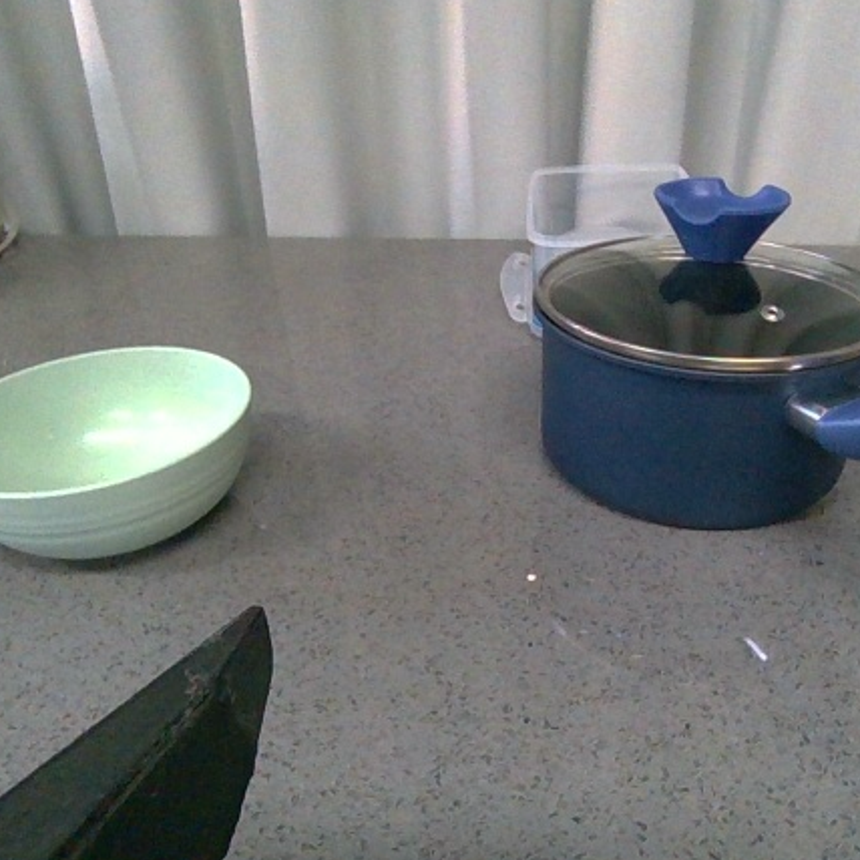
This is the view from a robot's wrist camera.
- State the distance between the gripper fingertips and the green bowl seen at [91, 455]. Answer in centimeters.
- Approx. 38.2 centimeters
